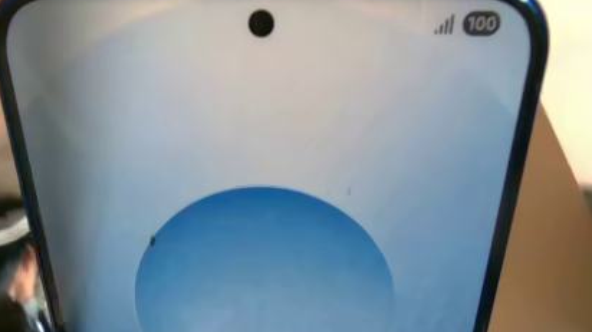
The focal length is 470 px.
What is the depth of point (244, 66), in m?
0.068
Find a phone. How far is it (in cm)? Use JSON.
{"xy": [267, 127], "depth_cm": 7.1}
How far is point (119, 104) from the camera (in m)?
0.071
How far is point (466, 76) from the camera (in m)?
0.068
